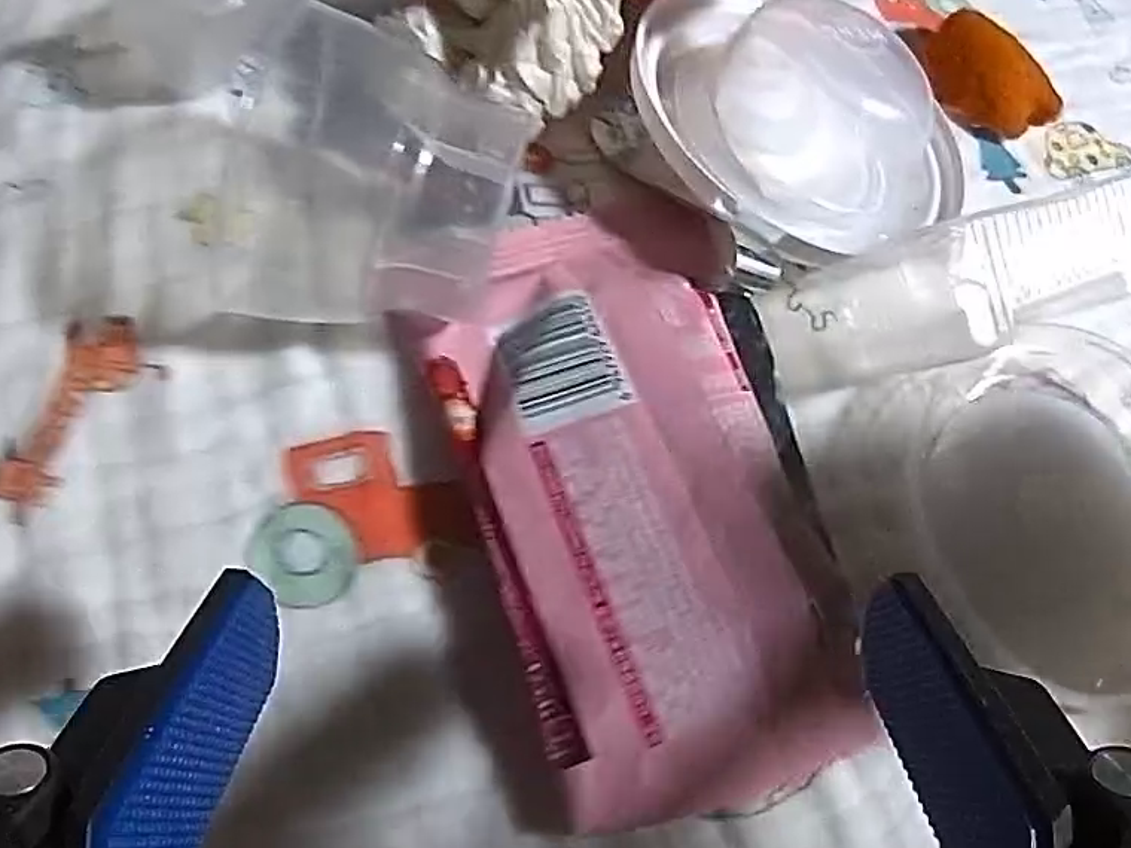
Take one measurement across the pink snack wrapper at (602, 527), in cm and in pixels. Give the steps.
Real size ≈ 5.7 cm
Endpoints: (491, 563), (780, 472)
Size in the image = √((780 - 491)² + (563 - 472)²) = 303 px
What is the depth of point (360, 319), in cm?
19.3
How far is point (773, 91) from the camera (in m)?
0.214
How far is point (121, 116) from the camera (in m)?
0.210
